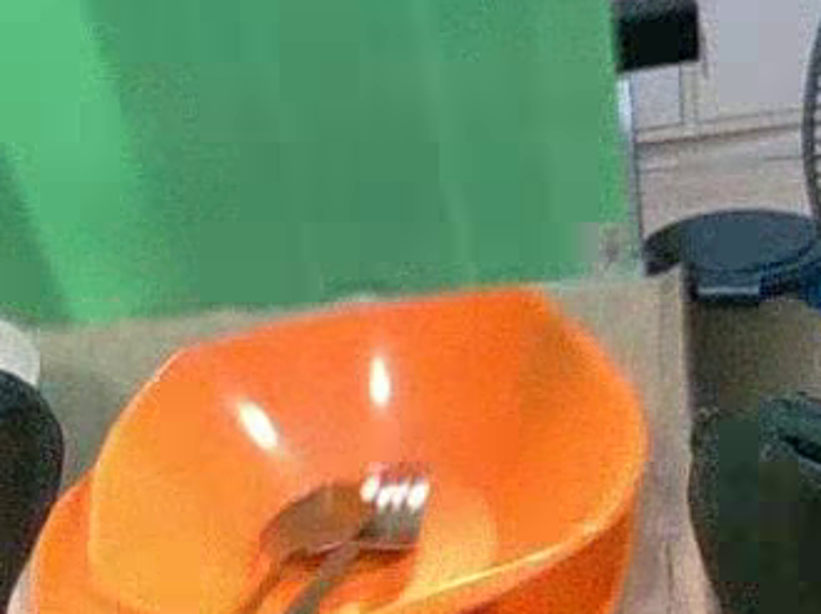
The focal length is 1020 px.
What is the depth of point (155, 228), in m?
0.549
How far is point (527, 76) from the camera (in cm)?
45.7
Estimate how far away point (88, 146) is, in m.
0.533
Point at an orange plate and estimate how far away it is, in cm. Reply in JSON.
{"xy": [333, 415], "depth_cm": 38.9}
